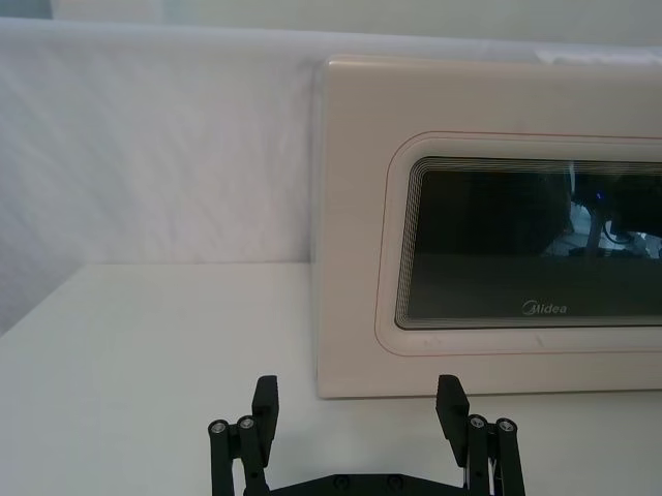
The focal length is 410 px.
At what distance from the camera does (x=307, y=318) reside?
468mm

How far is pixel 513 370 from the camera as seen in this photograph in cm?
32.7

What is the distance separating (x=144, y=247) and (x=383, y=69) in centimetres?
44.6

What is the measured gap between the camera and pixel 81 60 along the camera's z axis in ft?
1.500

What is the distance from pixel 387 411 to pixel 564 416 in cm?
14.3

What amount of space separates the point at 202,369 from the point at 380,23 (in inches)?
19.47

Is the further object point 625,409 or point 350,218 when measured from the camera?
point 625,409

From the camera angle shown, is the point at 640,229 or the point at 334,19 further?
the point at 334,19

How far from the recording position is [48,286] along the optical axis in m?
0.561

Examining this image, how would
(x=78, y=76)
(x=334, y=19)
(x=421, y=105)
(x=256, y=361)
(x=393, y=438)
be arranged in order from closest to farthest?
(x=421, y=105), (x=393, y=438), (x=256, y=361), (x=78, y=76), (x=334, y=19)

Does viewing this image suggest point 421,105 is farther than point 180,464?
No

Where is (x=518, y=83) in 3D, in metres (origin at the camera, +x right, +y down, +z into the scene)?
(0.104, -0.093, 0.230)

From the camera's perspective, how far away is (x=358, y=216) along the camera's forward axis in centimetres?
25.8

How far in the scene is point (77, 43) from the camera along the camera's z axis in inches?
17.75

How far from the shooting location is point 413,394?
0.335m

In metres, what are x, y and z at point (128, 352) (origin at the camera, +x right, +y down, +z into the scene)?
(-0.199, 0.101, 0.394)

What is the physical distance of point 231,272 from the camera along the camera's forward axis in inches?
21.69

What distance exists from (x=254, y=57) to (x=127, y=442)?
0.408 meters

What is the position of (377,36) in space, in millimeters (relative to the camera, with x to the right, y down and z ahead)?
(51, -257, 494)

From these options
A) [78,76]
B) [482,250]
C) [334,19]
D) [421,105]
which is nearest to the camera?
[421,105]

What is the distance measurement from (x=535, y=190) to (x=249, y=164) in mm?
359

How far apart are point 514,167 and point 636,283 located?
0.474 feet

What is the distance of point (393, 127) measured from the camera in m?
0.236
